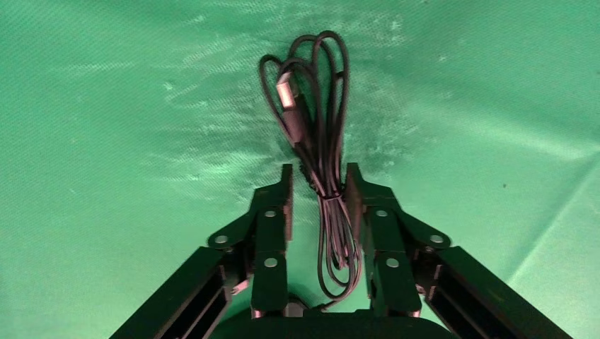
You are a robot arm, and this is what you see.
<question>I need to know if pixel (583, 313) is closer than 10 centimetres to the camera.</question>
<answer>nope</answer>
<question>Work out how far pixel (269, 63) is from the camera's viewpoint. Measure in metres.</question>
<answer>Its depth is about 0.150 metres.</answer>
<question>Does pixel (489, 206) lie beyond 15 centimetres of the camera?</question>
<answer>yep</answer>
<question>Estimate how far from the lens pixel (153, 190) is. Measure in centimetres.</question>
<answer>Its depth is about 17.9 centimetres.</answer>
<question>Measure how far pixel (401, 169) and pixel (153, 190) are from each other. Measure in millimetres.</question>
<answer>144 millimetres or so.</answer>
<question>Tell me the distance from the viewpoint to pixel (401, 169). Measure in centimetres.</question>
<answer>Maybe 17.9 centimetres.</answer>
